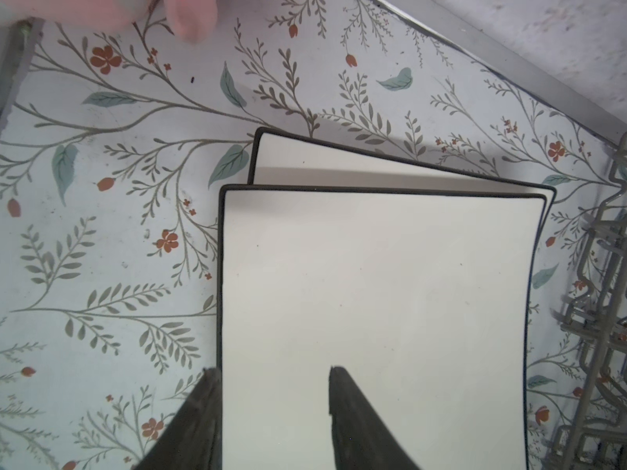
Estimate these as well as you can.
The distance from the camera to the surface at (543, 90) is 25.3 cm.
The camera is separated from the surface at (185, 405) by 6.6 cm.
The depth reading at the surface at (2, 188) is 12.6 cm.
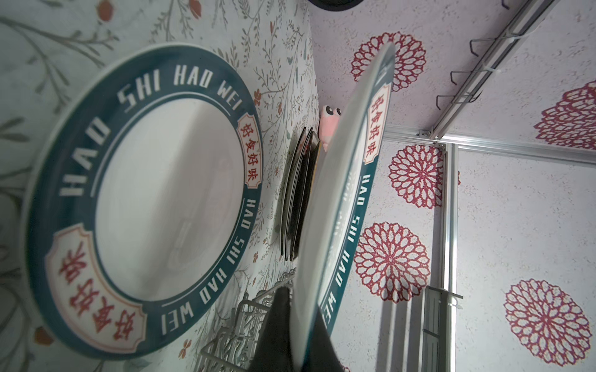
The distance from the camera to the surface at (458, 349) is 52.1 cm.
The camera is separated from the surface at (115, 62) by 9.7 cm.
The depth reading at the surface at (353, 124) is 7.2 cm.
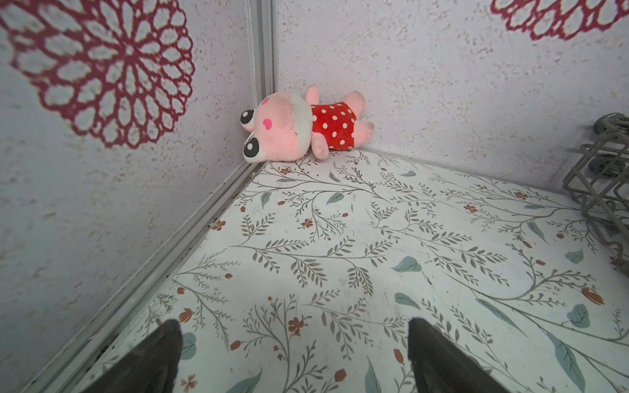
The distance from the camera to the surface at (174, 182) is 30.2 cm.
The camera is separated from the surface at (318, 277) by 23.7 cm.
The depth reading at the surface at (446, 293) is 23.7 cm.
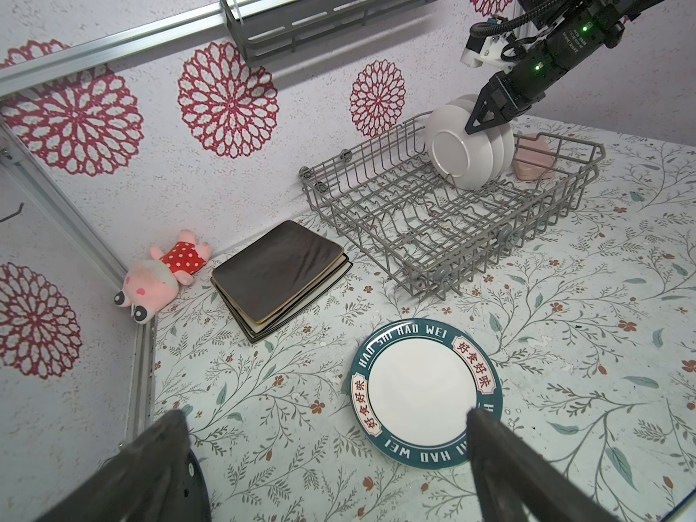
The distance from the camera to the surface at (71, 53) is 44.5 cm.
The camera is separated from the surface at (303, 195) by 79.3 cm.
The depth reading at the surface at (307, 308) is 52.8 cm.
